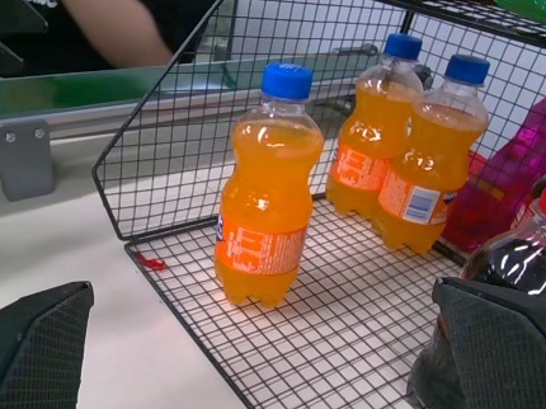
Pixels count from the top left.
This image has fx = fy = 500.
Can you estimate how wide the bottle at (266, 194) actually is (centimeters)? Around 5 cm
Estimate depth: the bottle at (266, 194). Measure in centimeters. Around 31 cm
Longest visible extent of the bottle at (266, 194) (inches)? Around 6 in
